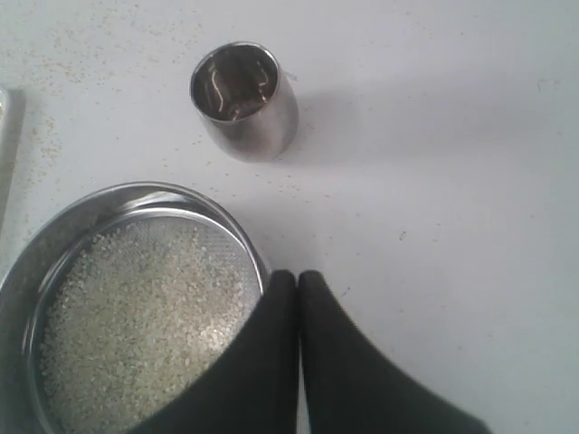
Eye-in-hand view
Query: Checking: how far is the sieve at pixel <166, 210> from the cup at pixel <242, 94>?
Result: 0.111 m
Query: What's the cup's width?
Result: 0.066 m
